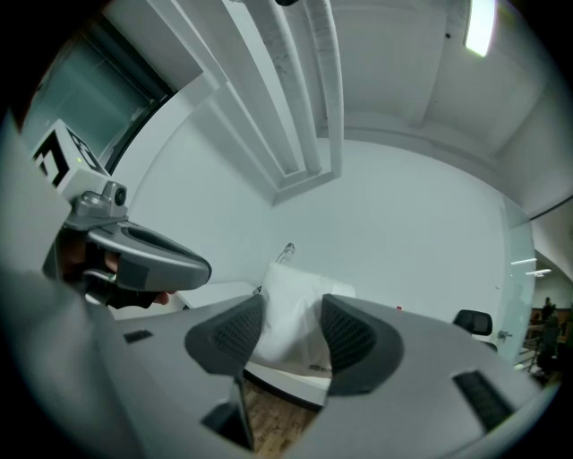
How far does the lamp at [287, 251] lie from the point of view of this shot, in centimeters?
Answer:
Maybe 74 cm.
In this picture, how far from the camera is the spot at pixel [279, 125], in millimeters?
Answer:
The camera is 836 mm from the spot at pixel [279, 125].
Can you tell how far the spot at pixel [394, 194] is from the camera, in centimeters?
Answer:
Depth: 90 cm.
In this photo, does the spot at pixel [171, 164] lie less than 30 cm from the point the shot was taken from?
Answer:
No
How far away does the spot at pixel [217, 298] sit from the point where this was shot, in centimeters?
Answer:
Around 59 cm.
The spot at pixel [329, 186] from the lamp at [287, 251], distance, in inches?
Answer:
It comes to 28 in.
